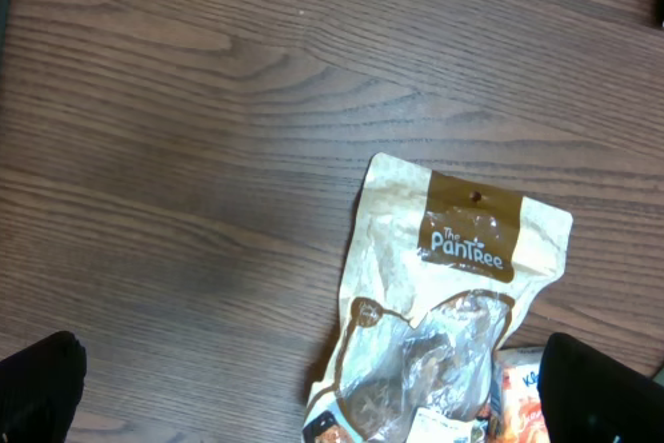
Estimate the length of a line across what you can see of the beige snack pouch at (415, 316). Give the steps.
Real span ~ 12.4 cm
Opposite edges: (339, 296), (504, 339)
Span in the image = sqrt((504 - 339)**2 + (339 - 296)**2) = 171 px
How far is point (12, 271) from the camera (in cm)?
29.5
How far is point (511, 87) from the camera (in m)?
0.300
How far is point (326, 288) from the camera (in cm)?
31.1
